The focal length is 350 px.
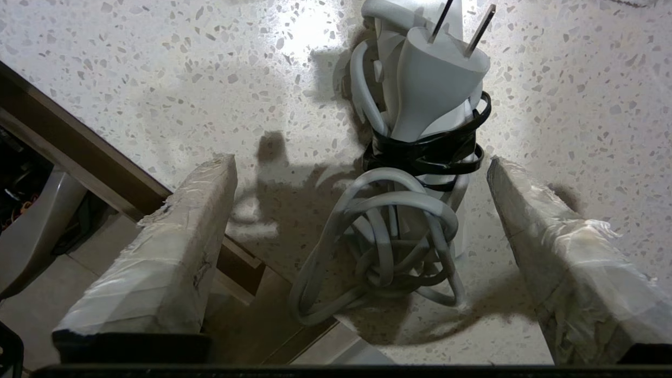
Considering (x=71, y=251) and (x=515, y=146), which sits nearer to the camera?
(x=515, y=146)

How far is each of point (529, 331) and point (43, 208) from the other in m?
1.05

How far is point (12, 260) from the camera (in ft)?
2.94

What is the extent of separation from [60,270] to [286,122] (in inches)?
50.59

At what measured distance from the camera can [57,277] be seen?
111.9 centimetres

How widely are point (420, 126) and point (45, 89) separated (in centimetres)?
20.5

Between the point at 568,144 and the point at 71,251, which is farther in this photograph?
the point at 71,251

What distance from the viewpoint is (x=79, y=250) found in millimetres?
1109

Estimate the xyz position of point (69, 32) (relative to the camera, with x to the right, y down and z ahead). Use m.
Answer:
(-0.142, -0.083, 0.185)

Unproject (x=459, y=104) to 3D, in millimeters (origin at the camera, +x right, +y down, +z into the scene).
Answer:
(45, -31, 129)

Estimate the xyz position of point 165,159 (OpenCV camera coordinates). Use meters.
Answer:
(-0.101, -0.017, 0.207)

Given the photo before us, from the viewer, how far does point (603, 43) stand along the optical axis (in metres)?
0.19

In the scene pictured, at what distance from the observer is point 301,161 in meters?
0.21

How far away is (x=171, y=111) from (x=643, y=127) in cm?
27.2

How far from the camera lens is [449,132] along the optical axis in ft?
0.48

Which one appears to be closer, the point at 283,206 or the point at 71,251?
the point at 283,206

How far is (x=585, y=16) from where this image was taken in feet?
0.60

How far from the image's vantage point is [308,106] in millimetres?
198

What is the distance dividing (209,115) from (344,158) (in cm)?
8.1

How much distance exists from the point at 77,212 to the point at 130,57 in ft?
3.00

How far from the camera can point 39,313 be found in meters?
1.17
